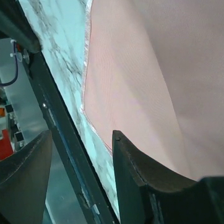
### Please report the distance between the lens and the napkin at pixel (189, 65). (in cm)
14.8 cm from the camera.

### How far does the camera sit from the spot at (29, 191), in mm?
Estimated at 94 mm.

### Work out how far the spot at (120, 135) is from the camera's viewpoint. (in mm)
Roughly 135 mm.

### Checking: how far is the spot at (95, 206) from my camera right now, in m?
It's roughly 0.385 m from the lens.

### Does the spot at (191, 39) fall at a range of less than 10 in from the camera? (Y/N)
Y

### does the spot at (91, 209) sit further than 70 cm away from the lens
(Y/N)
N

